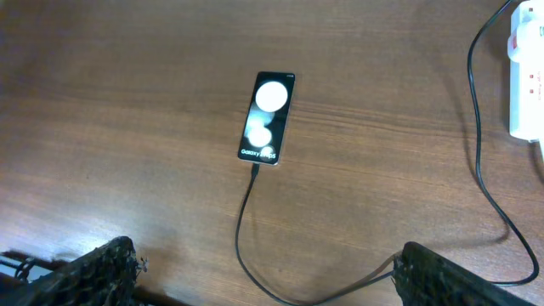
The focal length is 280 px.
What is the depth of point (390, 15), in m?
0.48
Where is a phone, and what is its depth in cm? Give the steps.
Pixel: (261, 141)
Edge pixels: (257, 162), (275, 72)
Apparent size = √((275 - 257)² + (162 - 72)²) = 92 px
Physical size ≈ 16.8 cm
Distance from the camera = focal length × physical size / apparent size = 280 × 16.8 / 92 = 51.1 cm
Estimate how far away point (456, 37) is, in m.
0.44
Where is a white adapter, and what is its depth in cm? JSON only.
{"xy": [525, 41], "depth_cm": 36.4}
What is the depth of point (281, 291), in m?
0.40
